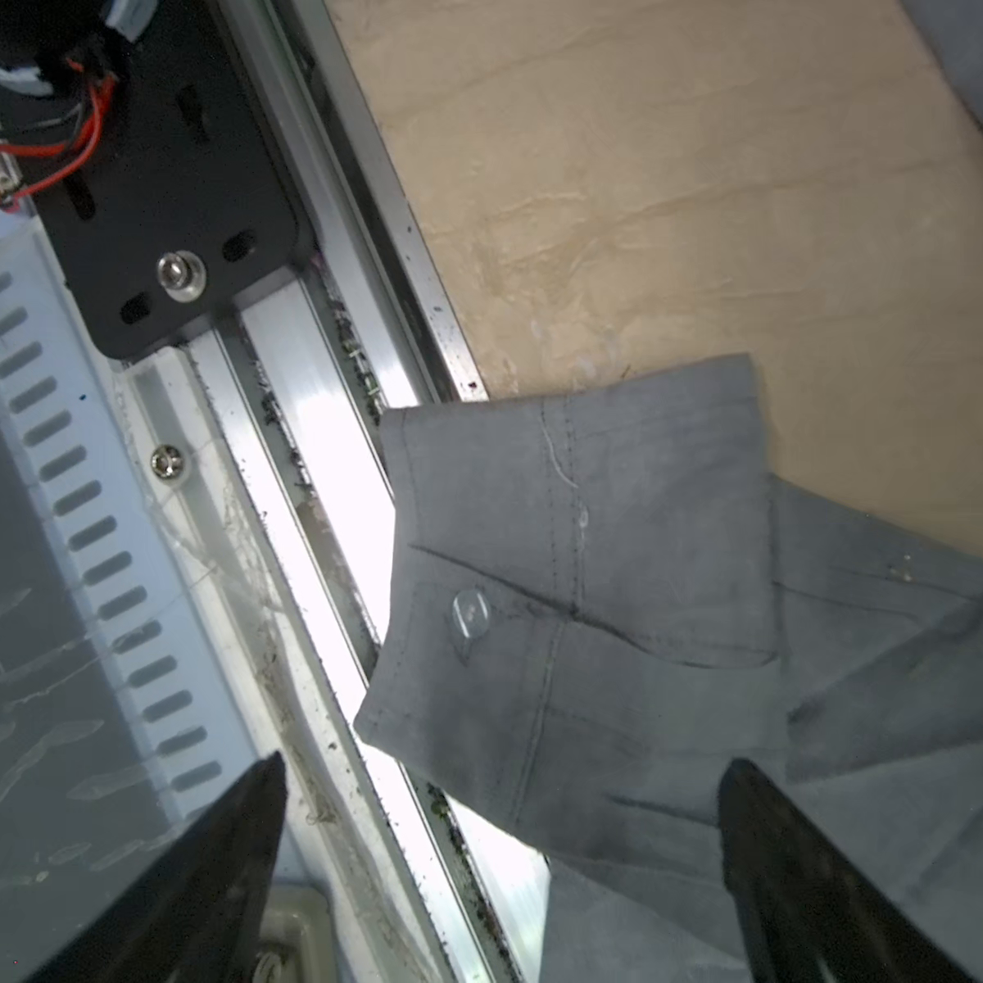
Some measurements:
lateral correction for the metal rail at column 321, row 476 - left
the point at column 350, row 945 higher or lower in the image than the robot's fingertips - lower
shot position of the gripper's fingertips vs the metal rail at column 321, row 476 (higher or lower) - lower
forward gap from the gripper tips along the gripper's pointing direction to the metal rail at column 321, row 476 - 84 mm
